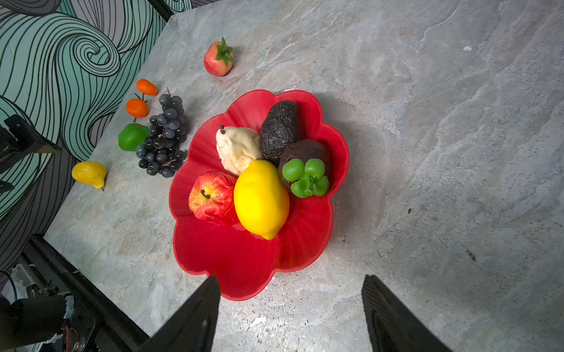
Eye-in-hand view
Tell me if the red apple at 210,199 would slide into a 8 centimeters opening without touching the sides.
Yes.
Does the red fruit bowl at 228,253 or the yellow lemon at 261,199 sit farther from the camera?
red fruit bowl
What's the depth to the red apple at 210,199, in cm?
23.9
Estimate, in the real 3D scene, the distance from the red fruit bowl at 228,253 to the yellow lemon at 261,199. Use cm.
9.0
